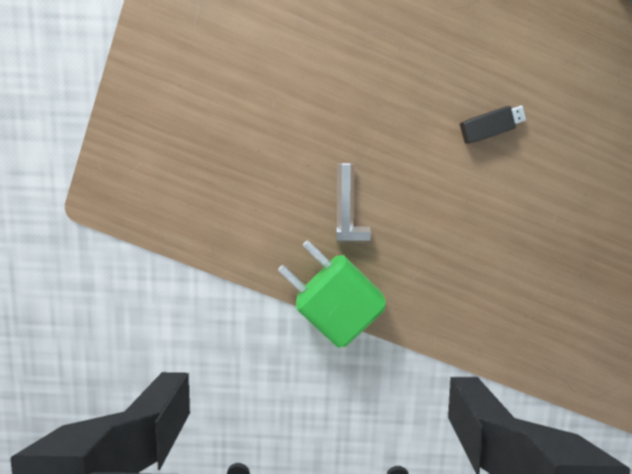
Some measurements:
Q1. Between the plug located at 492,123 and the hex key located at 347,207, how far is it?
a. 5 cm b. 3 cm c. 15 cm d. 9 cm
A1. d

Q2. Distance between point 602,270 and the charger located at 337,298 please
a. 15 cm b. 9 cm
A2. a

Q3. In this picture, how far from the camera is the charger located at 337,298?
a. 7 cm b. 42 cm c. 23 cm d. 13 cm
A3. c

Q4. Camera-to-point 217,210 range?
a. 12 cm b. 25 cm c. 52 cm d. 108 cm
A4. b

Q5. More than 10 cm between the camera and the hex key located at 347,207?
a. No b. Yes
A5. b

Q6. depth of the plug located at 492,123
a. 23 cm b. 34 cm
A6. a

